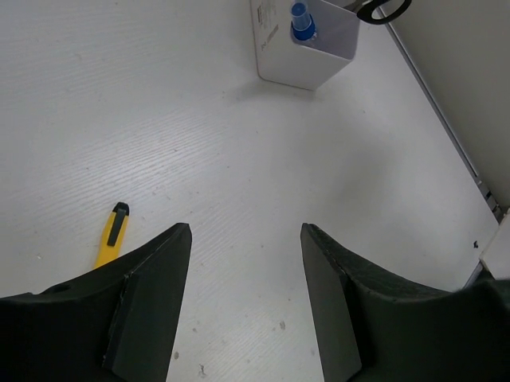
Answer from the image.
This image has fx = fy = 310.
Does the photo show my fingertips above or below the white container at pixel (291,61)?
Below
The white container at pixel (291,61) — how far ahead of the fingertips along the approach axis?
Approx. 26 cm
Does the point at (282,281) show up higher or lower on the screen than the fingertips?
Lower
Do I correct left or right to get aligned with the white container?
Right
